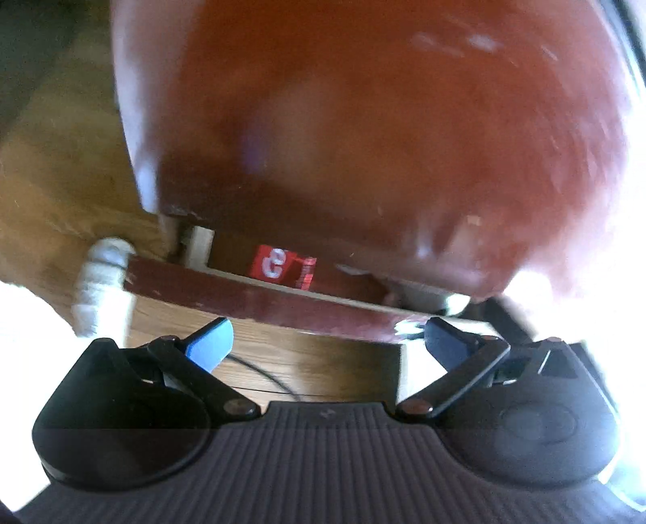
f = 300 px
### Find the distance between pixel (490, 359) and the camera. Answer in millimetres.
84 millimeters

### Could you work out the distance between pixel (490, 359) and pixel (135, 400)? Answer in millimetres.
104 millimeters

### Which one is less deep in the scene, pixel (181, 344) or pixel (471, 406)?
Pixel (471, 406)

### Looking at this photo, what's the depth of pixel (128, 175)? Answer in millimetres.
588 millimeters

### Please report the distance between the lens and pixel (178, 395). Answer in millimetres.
63 millimeters

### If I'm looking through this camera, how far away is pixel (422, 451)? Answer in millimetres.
49 millimeters

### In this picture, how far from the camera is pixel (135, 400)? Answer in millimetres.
57 millimeters

